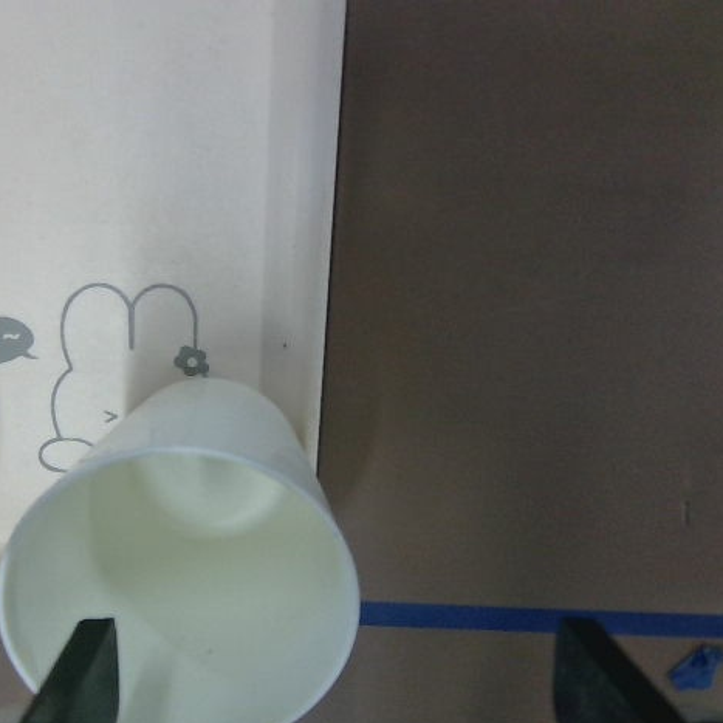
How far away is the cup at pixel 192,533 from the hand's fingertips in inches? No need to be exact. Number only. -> 4
